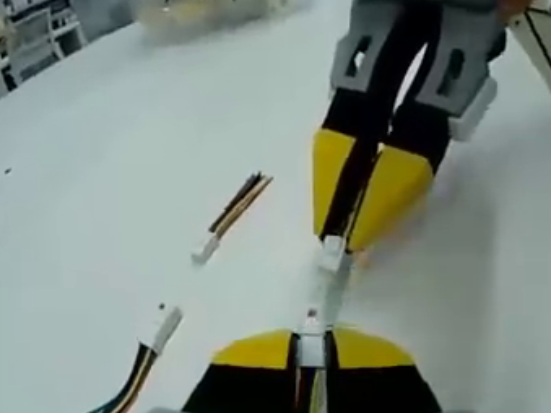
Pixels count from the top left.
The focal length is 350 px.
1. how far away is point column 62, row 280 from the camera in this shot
approx. 20 centimetres
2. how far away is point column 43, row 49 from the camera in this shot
approx. 242 centimetres
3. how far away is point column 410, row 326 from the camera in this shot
approx. 14 centimetres
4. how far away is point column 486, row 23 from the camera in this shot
approx. 12 centimetres
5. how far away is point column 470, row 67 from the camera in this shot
approx. 12 centimetres
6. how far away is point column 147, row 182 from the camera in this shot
approx. 27 centimetres
